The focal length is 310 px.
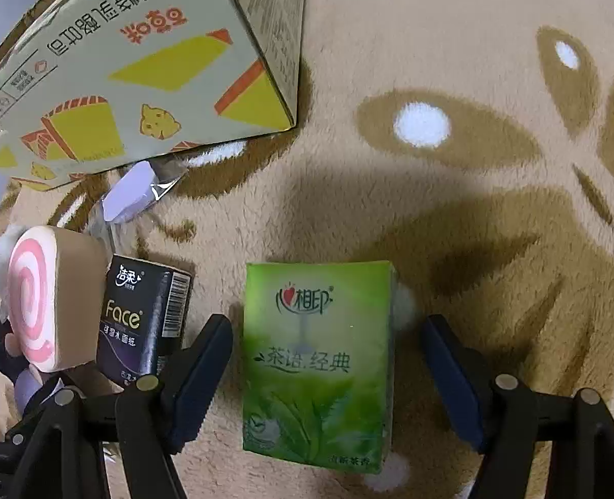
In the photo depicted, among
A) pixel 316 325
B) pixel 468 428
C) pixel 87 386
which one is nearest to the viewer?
pixel 468 428

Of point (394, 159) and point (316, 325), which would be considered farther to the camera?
point (394, 159)

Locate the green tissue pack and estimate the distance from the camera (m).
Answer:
[318,368], 0.096 m

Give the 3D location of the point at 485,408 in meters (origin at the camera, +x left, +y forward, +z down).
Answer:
(-0.043, 0.061, 0.040)

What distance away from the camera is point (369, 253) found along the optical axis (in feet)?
0.42

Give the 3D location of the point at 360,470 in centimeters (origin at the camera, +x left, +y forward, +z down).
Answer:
(-1.6, 8.5, 7.4)

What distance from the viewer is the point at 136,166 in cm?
16.5

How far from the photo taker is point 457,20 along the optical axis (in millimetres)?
146

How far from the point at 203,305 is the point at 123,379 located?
0.06 meters

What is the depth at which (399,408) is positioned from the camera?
4.38 inches

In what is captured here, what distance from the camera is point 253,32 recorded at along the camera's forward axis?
3.48 inches

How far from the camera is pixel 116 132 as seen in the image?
0.14 meters

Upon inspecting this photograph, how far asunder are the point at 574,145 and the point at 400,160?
9.8cm

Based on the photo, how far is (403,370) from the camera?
11.4 centimetres

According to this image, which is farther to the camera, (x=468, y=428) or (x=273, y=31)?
(x=273, y=31)

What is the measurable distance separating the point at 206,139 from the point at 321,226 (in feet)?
0.25

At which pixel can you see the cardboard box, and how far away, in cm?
(134,67), 9.4 cm

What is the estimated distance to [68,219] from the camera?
182 mm

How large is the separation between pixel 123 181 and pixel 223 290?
9.6 cm
